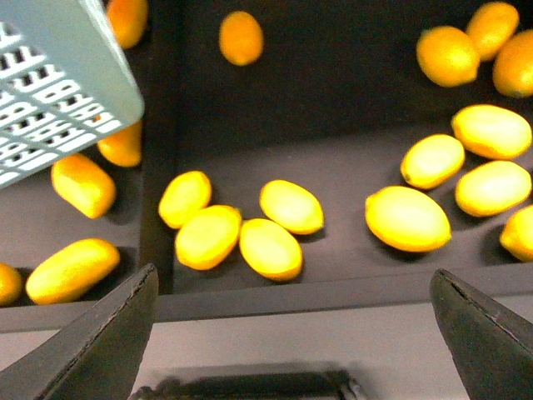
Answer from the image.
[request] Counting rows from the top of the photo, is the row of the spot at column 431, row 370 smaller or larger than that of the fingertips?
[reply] larger
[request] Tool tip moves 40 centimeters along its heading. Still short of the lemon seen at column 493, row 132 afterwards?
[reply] no
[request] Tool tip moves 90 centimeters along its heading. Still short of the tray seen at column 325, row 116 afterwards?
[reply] no
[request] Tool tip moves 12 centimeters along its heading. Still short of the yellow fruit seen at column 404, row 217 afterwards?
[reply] yes
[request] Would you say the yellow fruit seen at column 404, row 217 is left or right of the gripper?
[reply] right
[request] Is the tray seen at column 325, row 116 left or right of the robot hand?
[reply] right
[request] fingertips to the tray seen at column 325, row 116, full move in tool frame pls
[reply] 7.4 centimeters to the right / 5.9 centimeters down / 39.6 centimeters forward
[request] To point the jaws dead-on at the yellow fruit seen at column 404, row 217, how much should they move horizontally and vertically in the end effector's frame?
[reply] 13.5 centimeters to the right / 11.5 centimeters down
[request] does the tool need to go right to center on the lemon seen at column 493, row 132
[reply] yes
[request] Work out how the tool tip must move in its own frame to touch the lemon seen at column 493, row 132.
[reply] 24.6 centimeters to the right / 4.6 centimeters down / 28.5 centimeters forward
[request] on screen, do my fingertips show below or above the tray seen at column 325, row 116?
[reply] below
